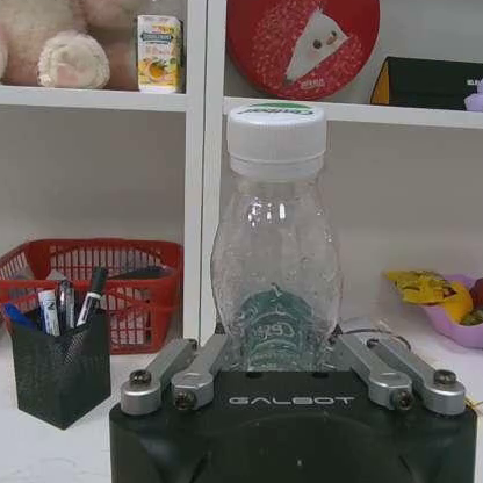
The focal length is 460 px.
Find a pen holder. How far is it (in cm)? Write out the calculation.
Location: (62, 372)
Edge pixels: (15, 376), (109, 367)
Apparent size = √((109 − 15)² + (376 − 367)²) = 94 px
Actual size ≈ 9.9 cm
Depth = focal length × actual size ÷ apparent size = 460 × 9.9 ÷ 94 = 48.4 cm
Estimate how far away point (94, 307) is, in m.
0.50
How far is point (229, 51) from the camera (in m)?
0.62
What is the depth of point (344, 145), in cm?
73.6
